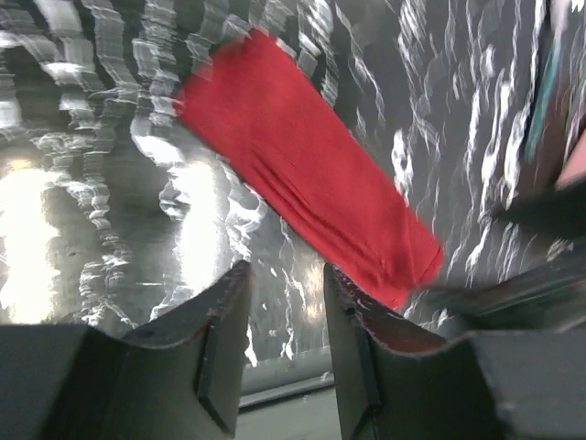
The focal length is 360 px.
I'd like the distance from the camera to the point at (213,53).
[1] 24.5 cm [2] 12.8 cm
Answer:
1
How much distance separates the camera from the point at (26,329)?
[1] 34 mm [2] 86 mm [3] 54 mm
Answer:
1
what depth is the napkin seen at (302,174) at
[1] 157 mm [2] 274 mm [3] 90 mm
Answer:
2
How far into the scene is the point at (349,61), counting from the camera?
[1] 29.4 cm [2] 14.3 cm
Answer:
1
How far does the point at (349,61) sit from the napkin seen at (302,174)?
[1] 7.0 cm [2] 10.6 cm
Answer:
2
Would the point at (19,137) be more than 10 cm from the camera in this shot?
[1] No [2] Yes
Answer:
2
